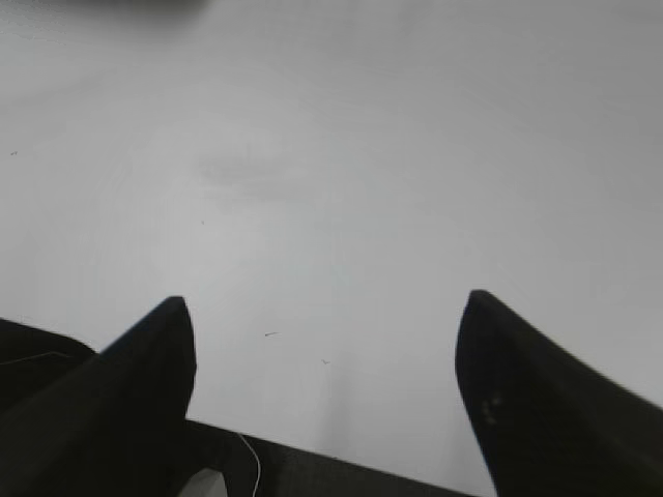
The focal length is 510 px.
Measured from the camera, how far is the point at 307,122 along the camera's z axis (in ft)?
0.95

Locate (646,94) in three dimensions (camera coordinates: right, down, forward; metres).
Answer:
(0.186, -0.080, 0.305)

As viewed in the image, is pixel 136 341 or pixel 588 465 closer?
pixel 588 465

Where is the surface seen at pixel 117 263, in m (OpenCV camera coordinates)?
(-0.114, 0.018, 0.270)

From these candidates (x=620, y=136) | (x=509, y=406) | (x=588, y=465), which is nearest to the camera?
(x=588, y=465)

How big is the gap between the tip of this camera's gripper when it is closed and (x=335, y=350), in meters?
0.15

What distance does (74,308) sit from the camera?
265mm

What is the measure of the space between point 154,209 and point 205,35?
0.11 m

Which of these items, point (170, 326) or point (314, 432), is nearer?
point (170, 326)

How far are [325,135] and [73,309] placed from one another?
0.16 metres

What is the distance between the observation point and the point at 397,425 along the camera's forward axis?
260 millimetres

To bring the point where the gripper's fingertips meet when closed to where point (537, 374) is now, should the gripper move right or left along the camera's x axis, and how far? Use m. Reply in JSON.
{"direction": "right", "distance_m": 0.035}

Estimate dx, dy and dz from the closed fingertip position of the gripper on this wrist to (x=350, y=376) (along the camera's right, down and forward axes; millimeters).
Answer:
(10, 51, 142)

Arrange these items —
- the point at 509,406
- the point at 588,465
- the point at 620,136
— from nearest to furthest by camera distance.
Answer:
1. the point at 588,465
2. the point at 509,406
3. the point at 620,136

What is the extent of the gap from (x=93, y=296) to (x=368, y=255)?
5.73 inches

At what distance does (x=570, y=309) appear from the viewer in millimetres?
278

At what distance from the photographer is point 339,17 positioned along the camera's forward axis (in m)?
0.30

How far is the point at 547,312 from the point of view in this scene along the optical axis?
0.28m

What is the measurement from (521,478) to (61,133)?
0.28 metres

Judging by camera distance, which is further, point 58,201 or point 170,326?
point 58,201

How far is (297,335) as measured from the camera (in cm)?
26.7

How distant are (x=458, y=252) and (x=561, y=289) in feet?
0.20

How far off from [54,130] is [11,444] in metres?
0.26

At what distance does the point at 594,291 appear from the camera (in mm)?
281

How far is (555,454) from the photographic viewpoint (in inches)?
3.02

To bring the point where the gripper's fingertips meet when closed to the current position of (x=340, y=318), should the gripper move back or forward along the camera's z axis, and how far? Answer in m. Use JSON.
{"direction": "forward", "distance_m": 0.149}

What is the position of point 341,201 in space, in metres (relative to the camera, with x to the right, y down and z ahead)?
(0.004, -0.016, 0.283)
